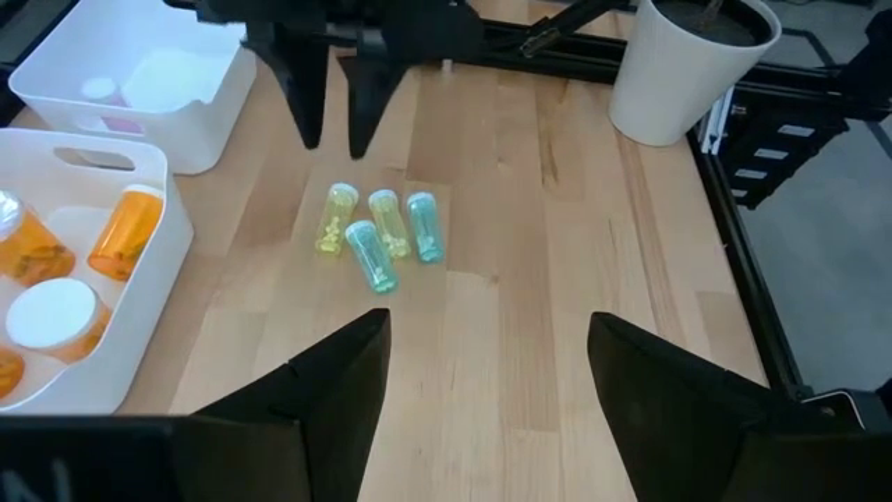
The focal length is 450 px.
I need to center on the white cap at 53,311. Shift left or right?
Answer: Measured against the claw, the white cap at 53,311 lies left.
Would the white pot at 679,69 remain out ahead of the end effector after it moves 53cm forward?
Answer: No.
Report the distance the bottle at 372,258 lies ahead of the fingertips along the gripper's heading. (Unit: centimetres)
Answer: In the gripper's forward direction, the gap from the tips to the bottle at 372,258 measures 26.2cm.
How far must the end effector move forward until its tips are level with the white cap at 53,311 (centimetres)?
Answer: For the fingertips to be even with the white cap at 53,311, the arm must advance 14.7cm.
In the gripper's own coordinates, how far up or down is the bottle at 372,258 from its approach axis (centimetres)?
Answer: The gripper's vertical error to the bottle at 372,258, expressed in its own frame, is 7.7cm down.
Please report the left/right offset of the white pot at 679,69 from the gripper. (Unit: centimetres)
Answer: The left/right displacement of the white pot at 679,69 relative to the tool tip is 21.4cm to the right.
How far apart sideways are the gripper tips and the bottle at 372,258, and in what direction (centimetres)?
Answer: Measured sideways from the fingers, the position of the bottle at 372,258 is 7.6cm to the left.
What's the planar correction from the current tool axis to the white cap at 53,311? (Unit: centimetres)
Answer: The sideways and vertical offset from the gripper's axis to the white cap at 53,311 is 25.2cm to the left and 6.9cm down.
